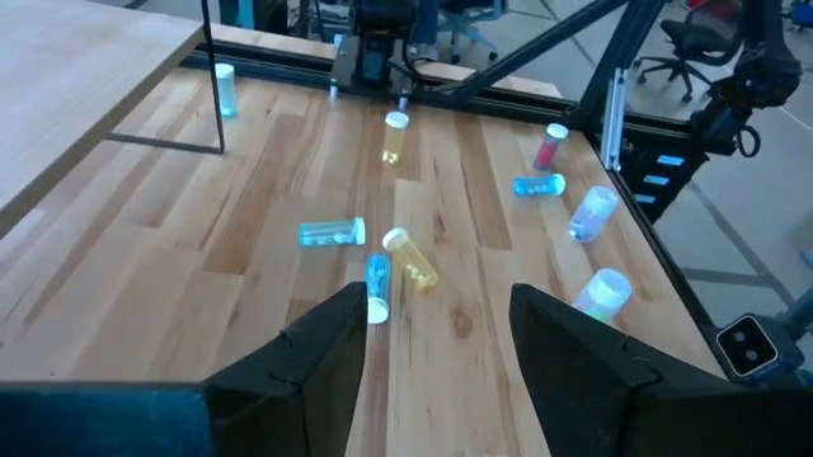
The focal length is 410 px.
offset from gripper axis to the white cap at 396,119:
Left by 2.6 centimetres and up by 1.4 centimetres.
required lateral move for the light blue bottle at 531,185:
Right.
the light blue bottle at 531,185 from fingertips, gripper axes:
Right by 14.4 centimetres, down by 6.8 centimetres and forward by 41.5 centimetres.
